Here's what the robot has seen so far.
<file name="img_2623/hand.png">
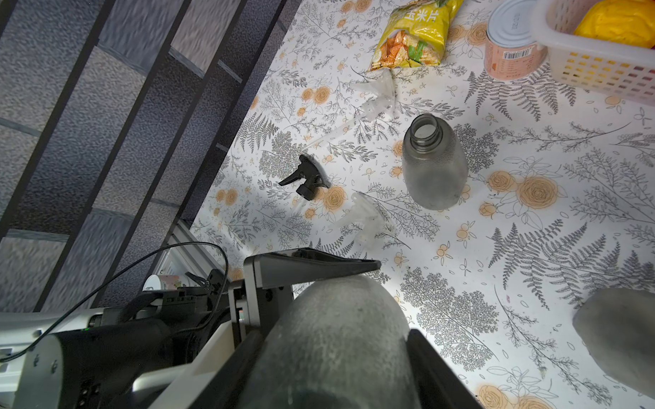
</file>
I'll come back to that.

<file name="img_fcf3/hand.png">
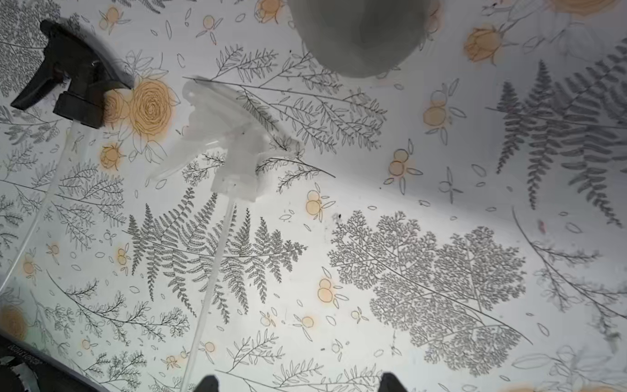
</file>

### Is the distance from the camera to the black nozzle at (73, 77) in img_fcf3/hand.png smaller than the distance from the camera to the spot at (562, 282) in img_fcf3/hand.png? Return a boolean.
False

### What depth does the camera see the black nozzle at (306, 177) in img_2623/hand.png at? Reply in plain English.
It's roughly 18.0 inches from the lens.

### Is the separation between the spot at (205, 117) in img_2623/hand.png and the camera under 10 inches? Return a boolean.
False

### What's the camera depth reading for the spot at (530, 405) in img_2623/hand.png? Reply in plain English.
Roughly 10.0 inches from the viewpoint.

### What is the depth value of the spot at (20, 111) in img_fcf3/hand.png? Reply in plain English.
It's about 10.9 inches away.

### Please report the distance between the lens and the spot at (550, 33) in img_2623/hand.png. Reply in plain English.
Close to 9.3 inches.

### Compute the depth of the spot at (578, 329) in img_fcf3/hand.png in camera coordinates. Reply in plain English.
7.3 inches or so.

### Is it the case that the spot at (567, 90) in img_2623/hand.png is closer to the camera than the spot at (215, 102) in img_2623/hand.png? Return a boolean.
True

